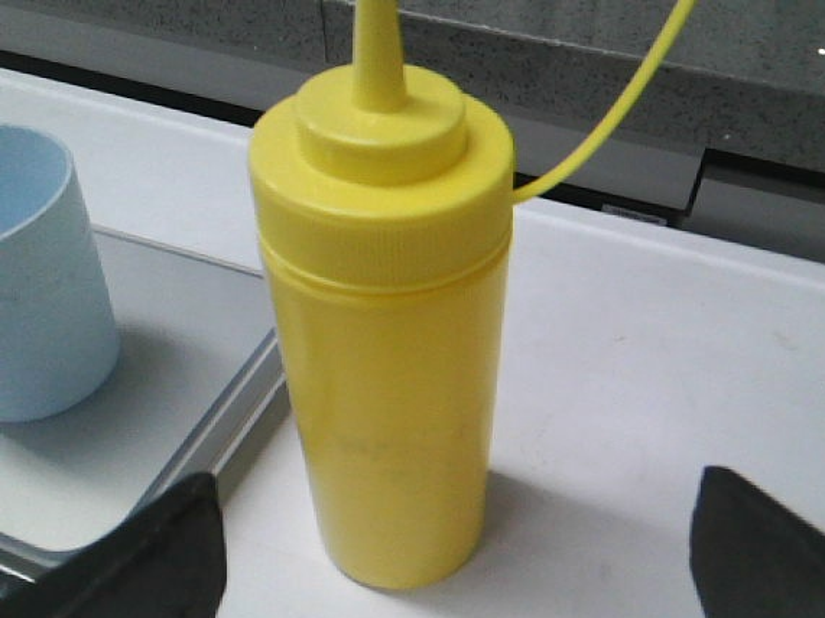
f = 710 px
[request] In this image, should the gripper shift left or right to widen the gap between itself and the bottle?
[reply] right
[request] Would you say the claw sits to the right of the cup? Yes or no?
[reply] yes
[request] Please state whether the bottle is down or up from the cup in the image frame.
[reply] up
